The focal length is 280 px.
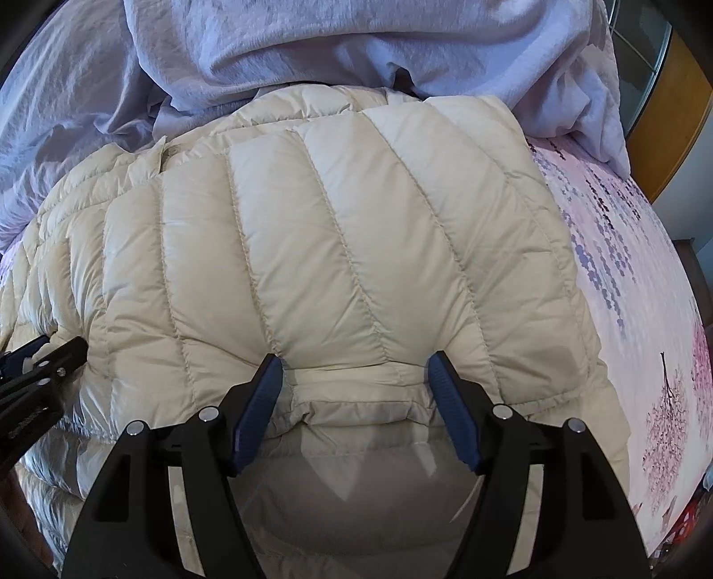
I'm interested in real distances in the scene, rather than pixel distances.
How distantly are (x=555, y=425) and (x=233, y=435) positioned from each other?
0.421ft

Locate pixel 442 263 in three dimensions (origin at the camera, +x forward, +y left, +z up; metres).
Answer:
(0.114, -0.037, 0.012)

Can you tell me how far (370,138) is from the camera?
0.138 m

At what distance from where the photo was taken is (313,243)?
0.116 m

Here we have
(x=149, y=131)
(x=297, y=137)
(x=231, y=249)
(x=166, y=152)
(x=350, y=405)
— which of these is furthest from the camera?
(x=149, y=131)

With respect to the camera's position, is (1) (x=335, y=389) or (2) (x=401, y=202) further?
(2) (x=401, y=202)

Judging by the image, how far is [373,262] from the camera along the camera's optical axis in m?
0.114

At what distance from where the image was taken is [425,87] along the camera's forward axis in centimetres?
20.3

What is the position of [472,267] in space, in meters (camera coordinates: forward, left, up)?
(0.115, -0.052, 0.010)

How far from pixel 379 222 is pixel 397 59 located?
7.24 inches

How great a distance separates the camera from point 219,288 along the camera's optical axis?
10.9cm

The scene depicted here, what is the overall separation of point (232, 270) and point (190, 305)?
2.5cm

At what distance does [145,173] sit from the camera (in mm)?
153

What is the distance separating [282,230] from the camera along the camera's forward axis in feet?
0.386

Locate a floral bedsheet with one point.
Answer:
(623,250)

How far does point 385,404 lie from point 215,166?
0.502 ft

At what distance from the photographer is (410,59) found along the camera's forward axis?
174 mm

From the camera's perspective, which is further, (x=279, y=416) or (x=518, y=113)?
(x=518, y=113)
